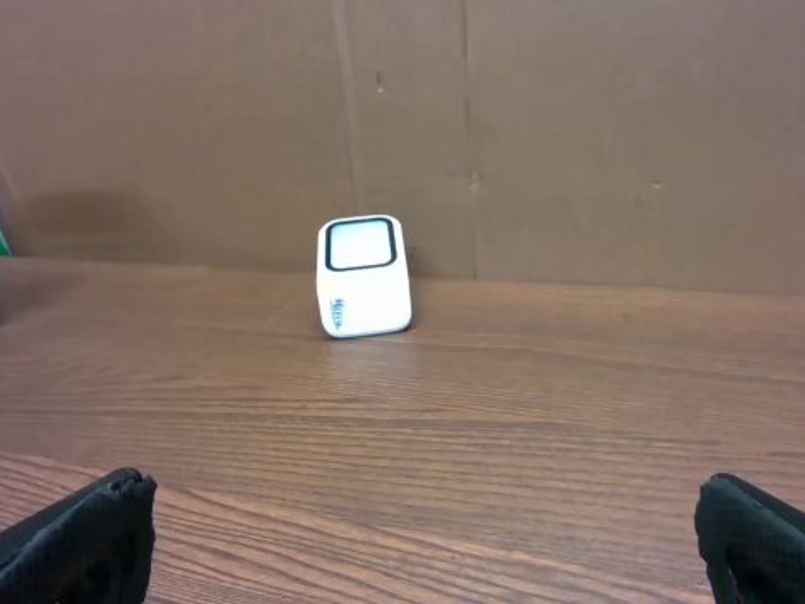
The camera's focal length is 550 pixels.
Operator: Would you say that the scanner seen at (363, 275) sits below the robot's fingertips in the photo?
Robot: No.
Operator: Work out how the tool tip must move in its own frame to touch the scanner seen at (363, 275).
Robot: It's 76 mm to the left, 127 mm down and 418 mm forward in the gripper's frame.
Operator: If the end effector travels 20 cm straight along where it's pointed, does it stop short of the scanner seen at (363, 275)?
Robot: Yes
